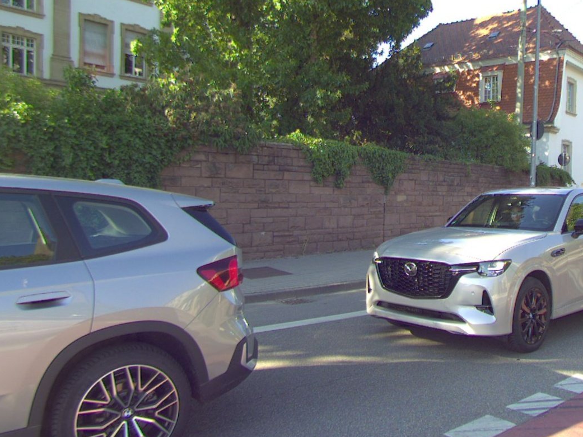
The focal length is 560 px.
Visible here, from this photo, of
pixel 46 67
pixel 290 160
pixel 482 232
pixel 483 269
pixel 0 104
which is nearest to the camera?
pixel 483 269

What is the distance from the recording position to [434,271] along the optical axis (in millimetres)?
5471

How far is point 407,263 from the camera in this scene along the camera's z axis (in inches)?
221

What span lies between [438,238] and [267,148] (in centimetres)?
663

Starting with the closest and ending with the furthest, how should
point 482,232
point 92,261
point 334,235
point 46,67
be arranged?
point 92,261 < point 482,232 < point 334,235 < point 46,67

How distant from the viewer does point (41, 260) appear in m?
3.08

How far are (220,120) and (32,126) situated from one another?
10.4ft

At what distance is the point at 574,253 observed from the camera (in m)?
5.75

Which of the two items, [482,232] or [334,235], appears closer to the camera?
[482,232]

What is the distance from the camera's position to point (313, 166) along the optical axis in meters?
12.5

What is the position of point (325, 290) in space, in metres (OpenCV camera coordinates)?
(0.58, 1.15, 9.31)

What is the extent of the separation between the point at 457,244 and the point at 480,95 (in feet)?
77.2

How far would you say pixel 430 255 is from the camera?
5.36 m

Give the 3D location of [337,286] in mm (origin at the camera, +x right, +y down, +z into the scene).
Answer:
(798, 1121, 9487)

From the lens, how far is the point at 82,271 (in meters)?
3.12

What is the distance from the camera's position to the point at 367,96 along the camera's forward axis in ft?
56.0

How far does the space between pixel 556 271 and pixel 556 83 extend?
71.0ft

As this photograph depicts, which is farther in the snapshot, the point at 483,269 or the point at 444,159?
the point at 444,159

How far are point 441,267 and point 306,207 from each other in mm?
7032

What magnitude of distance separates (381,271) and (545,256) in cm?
171

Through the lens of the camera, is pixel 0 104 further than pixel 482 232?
Yes

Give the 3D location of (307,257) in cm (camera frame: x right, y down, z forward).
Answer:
(37, 80, 1197)

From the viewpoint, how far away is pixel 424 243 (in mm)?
5602
